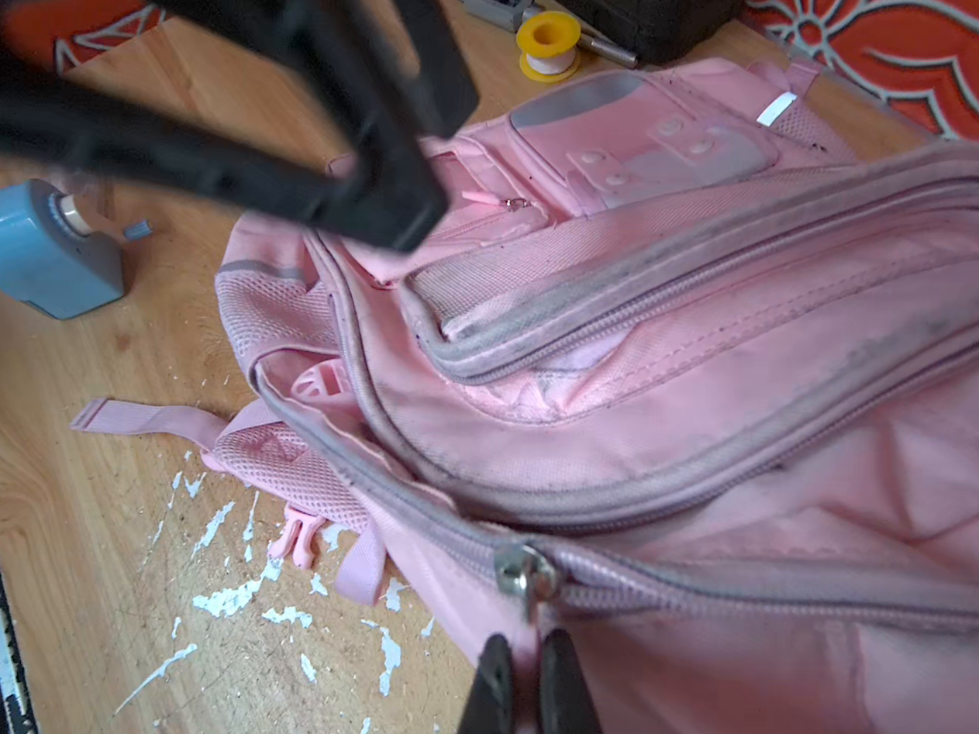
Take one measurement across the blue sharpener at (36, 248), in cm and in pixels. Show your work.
Real size: about 7.9 cm
Edge pixels: (15, 298), (60, 192)
Size in the image = sqrt((60 - 15)^2 + (298 - 192)^2) = 115 px
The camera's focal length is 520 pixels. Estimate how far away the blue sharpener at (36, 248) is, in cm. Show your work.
Depth = focal length * real size / size in the image = 520 * 7.9 / 115 = 35.7 cm
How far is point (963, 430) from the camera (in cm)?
11.9
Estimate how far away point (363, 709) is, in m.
0.286
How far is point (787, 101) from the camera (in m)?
0.330
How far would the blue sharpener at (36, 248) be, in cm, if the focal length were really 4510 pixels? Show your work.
Depth = focal length * real size / size in the image = 4510 * 7.9 / 115 = 309.8 cm
